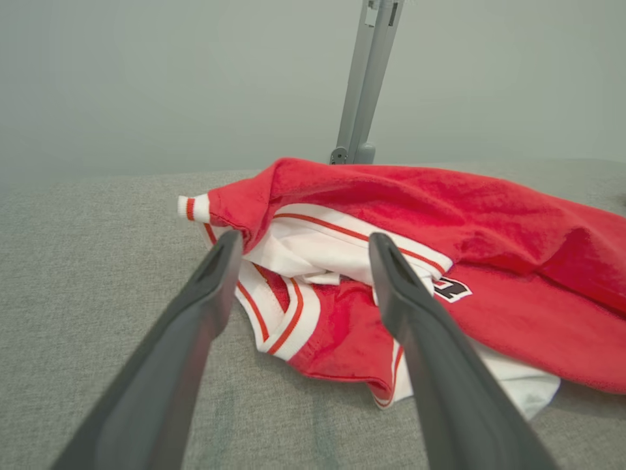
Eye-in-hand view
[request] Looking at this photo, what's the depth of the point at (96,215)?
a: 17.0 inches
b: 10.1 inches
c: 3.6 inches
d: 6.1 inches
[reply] b
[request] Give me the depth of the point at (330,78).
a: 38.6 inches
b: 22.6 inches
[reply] b
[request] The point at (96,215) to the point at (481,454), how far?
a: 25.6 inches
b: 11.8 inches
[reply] b
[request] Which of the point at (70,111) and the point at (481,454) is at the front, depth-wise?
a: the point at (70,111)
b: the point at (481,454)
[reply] b
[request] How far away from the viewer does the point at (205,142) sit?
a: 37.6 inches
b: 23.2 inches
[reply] b
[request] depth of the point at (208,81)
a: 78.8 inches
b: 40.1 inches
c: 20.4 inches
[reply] c
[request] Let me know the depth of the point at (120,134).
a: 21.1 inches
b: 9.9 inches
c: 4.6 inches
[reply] a
